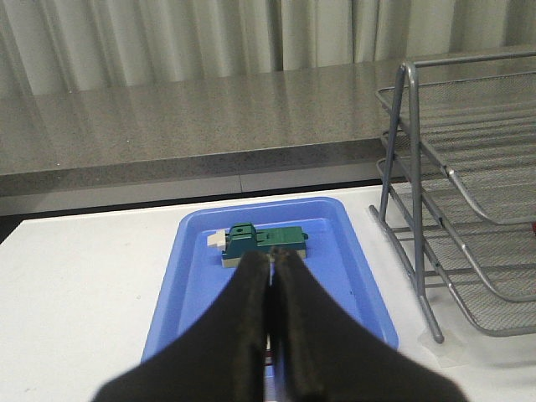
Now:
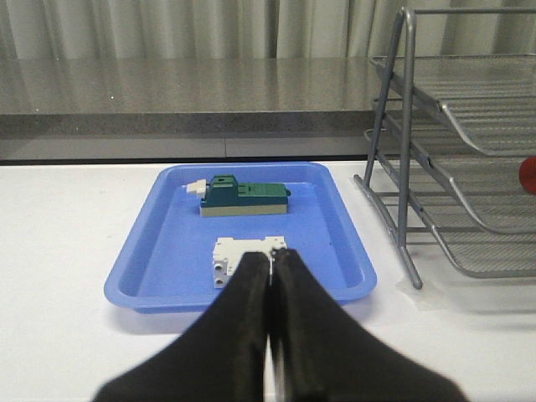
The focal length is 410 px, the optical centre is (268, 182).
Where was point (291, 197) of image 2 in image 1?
[308, 239]
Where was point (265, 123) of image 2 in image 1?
[278, 158]
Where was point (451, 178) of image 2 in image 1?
[464, 245]
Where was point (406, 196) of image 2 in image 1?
[421, 247]
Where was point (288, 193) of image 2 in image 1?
[306, 237]
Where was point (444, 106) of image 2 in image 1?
[451, 172]
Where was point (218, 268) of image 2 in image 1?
hidden
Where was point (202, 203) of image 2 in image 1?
[223, 255]
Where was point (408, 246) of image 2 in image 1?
[427, 291]
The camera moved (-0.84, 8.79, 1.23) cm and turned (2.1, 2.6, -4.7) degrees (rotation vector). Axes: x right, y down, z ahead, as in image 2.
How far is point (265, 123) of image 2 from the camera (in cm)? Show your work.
Match in image 1: (278, 158)
Lens distortion: small
Corrected for the turn = (278, 158) rotated by (-2.1, -2.6, 4.7) degrees = (261, 173)
Shift in y = 173 - 123 = 50 px
Pixels from centre = 173 - 182 = -9 px
Depth = (focal length * move down - pixels from centre * move ahead) / shift = (410 * 8.79 - (-9) * 1.23) / 50 = (3603.9 - (-11.07)) / 50 = 3614.97 / 50 = 72.3 cm
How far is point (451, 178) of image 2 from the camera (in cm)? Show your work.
Match in image 1: (464, 245)
Lens distortion: small
Corrected for the turn = (464, 245) rotated by (-2.1, -2.6, 4.7) degrees = (437, 274)
Shift in y = 274 - 178 = 96 px
Pixels from centre = 274 - 182 = 92 px
Depth = (focal length * move down - pixels from centre * move ahead) / shift = (410 * 8.79 - 92 * 1.23) / 96 = (3603.9 - 113.16) / 96 = 3490.74 / 96 = 36.4 cm
